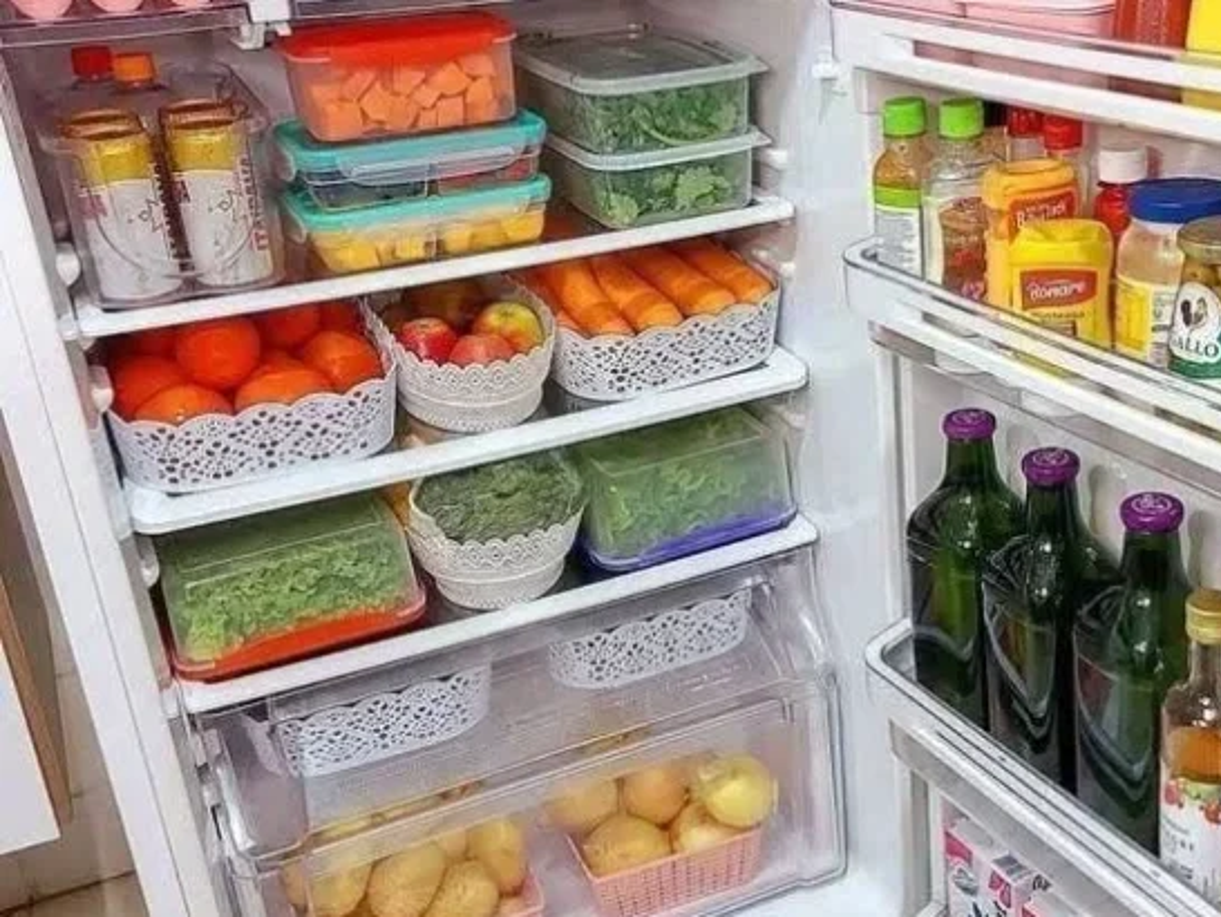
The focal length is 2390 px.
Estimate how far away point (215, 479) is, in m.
1.992
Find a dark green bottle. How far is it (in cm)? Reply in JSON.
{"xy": [1132, 667], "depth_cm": 177.2}
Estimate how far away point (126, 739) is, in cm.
196.3
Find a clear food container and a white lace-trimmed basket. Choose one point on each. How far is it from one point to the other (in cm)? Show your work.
Clear food container: pixel (408, 164), depth ≈ 199.8 cm
White lace-trimmed basket: pixel (260, 437), depth ≈ 199.6 cm
Difference across the image ≈ 25.9 cm
Depth difference = 199.8 - 199.6 = 0.2 cm
Straight-line distance = sqrt(difference across the image^2 + depth difference^2) = sqrt(25.9^2 + 0.2^2) = 25.9 cm
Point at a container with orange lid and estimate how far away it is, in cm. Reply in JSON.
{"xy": [401, 74], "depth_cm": 198.3}
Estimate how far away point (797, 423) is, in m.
2.233
